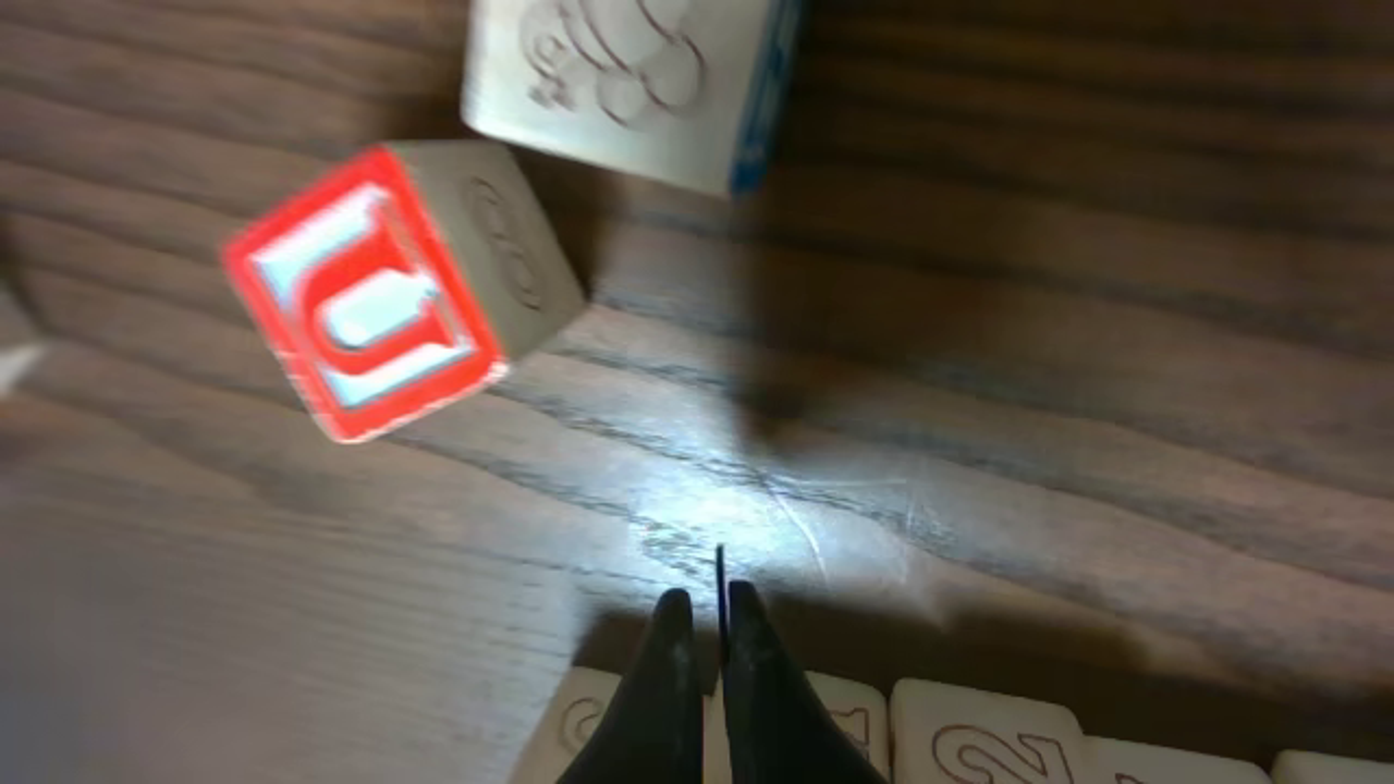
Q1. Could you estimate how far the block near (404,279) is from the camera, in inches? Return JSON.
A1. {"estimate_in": 3.3}

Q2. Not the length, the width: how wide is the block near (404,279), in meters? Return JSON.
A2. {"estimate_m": 0.041}

